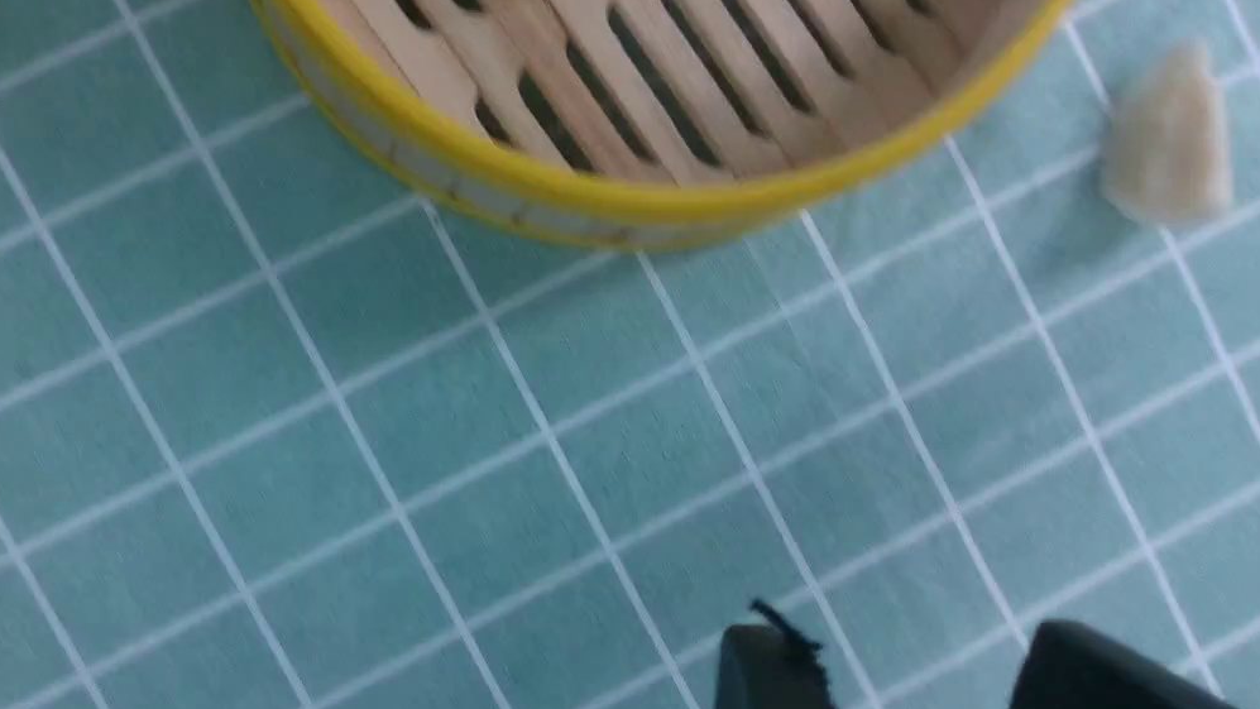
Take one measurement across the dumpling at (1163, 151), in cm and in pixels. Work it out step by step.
Real size ≈ 5.1 cm
Edges: (1155, 59), (1170, 229)
Size in the image = √((1170 − 1155)² + (229 − 59)²) = 171 px
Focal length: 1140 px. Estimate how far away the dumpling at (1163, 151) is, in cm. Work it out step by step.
Distance = focal length × real size / size in the image = 1140 × 5.1 / 171 = 34.0 cm
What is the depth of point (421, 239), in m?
0.32
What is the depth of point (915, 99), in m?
0.31
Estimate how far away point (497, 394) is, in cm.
32.6
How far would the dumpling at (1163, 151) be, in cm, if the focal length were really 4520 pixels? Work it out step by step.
Distance = focal length × real size / size in the image = 4520 × 5.1 / 171 = 134.8 cm
